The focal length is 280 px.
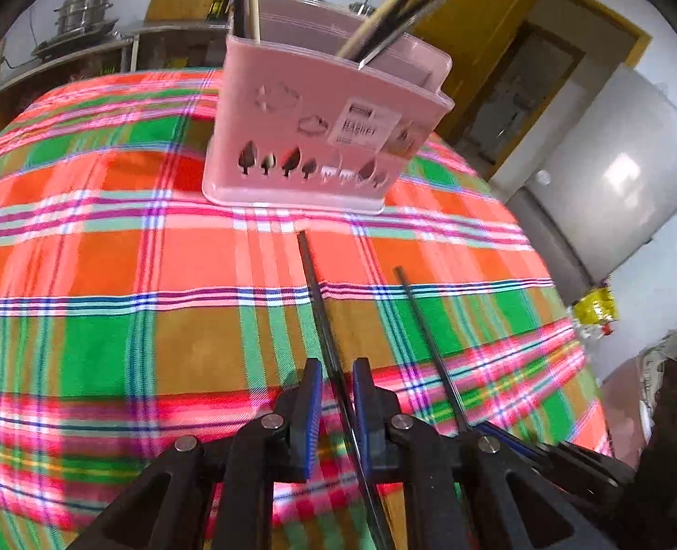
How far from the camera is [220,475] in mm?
60

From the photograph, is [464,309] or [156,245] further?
[464,309]

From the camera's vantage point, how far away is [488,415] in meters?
0.15

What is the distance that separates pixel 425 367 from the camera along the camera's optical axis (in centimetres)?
15.9

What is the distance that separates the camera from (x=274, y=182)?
182mm

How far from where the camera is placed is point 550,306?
0.839ft

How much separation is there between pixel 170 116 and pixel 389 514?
0.34 meters

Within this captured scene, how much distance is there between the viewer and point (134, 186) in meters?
0.15

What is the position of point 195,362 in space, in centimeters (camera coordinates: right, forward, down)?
(-6.6, 11.4, 3.9)

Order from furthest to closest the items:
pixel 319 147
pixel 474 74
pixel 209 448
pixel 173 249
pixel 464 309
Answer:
pixel 474 74 → pixel 464 309 → pixel 319 147 → pixel 173 249 → pixel 209 448

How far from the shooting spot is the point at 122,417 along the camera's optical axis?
3.33 inches

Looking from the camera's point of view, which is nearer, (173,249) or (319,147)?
(173,249)

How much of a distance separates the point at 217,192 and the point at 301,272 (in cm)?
8.2

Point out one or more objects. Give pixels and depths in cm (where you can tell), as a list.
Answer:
- steel pot (82, 14)
- yellow door (495, 39)
- grey fridge (620, 178)
- pink utensil basket (324, 123): 15.2 cm
- black chopstick (318, 293): 16.1 cm
- plaid tablecloth (112, 257): 12.2 cm

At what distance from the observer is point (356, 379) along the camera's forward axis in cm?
10.2

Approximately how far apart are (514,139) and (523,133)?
13.1cm

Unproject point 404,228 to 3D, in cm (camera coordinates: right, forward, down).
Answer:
(5.5, 23.0, -3.9)

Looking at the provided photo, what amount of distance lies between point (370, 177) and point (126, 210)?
172 millimetres
